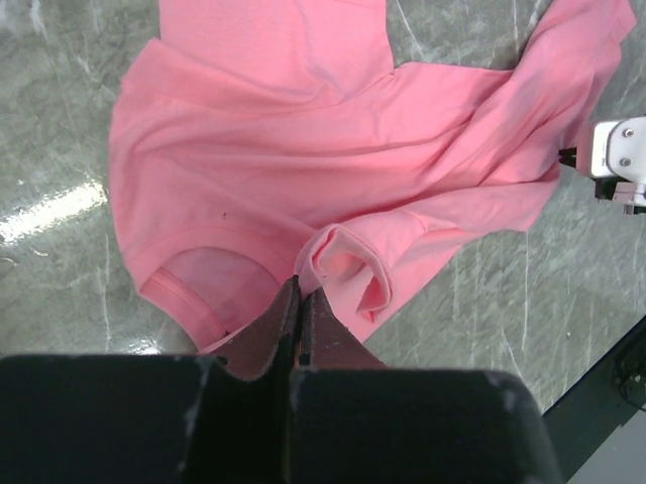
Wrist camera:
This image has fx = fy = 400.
<question>Less than 210 millimeters from the camera: is that where the spot at pixel (382, 27) is?</question>
<answer>no</answer>
<question>I'm trying to figure out how much farther back the spot at pixel (486, 163) is than the spot at pixel (583, 153). Any idea?</question>
<answer>~82 millimeters</answer>
<question>Distance of the spot at pixel (645, 352) from the lens?</question>
<answer>~553 millimeters</answer>
